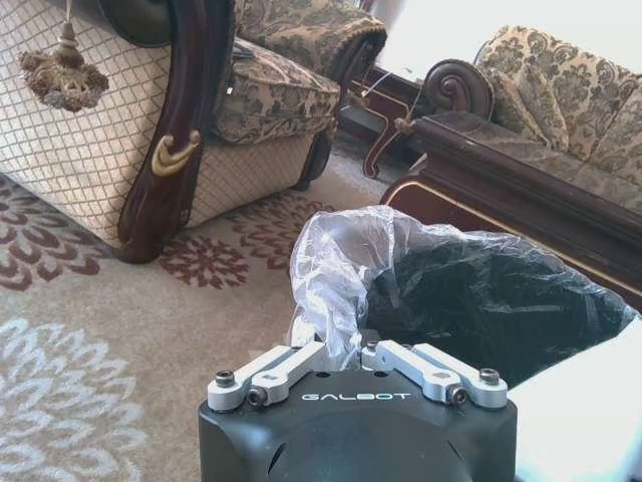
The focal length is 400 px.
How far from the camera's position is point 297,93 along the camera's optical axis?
0.972 metres

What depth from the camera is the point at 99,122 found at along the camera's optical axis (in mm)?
724

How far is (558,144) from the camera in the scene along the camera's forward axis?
1.672 meters

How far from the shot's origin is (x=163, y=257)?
2.982ft

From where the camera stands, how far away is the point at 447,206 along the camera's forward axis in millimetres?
669

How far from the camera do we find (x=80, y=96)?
0.521 metres

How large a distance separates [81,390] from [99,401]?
33 mm

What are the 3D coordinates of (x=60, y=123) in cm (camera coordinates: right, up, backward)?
(-50.1, 23.9, -75.0)

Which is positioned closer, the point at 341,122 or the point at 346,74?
the point at 346,74

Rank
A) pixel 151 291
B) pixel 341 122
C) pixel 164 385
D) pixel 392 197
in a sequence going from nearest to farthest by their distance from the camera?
1. pixel 164 385
2. pixel 392 197
3. pixel 151 291
4. pixel 341 122

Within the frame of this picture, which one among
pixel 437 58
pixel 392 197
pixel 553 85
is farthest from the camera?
pixel 437 58

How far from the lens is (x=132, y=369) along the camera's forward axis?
25.31 inches

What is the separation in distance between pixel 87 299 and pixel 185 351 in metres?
0.209

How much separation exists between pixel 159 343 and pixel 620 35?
2645 mm

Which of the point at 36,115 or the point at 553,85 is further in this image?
the point at 553,85

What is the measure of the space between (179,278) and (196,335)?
173 millimetres

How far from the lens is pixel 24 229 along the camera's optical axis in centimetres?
81.6

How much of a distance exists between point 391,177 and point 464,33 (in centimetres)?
101.5

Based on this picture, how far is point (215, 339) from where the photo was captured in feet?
2.493

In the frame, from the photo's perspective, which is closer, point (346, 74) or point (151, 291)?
point (151, 291)

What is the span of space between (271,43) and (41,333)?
1043 millimetres

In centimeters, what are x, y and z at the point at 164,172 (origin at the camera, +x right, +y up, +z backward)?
(-30.1, 14.3, -74.8)

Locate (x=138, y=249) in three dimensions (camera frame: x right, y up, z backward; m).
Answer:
(-0.384, -0.004, -0.825)
